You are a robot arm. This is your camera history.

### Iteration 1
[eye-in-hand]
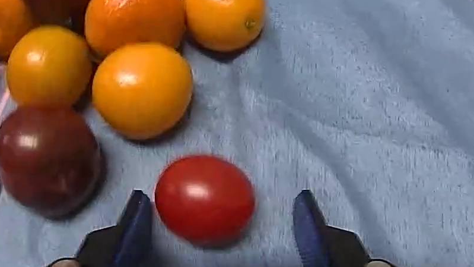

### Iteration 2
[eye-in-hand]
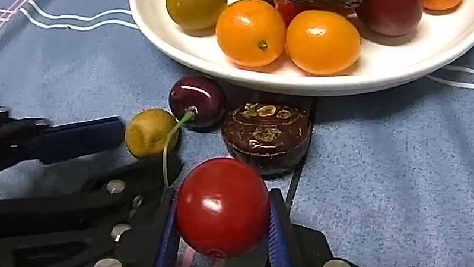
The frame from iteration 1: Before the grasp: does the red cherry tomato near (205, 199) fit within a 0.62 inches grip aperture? No.
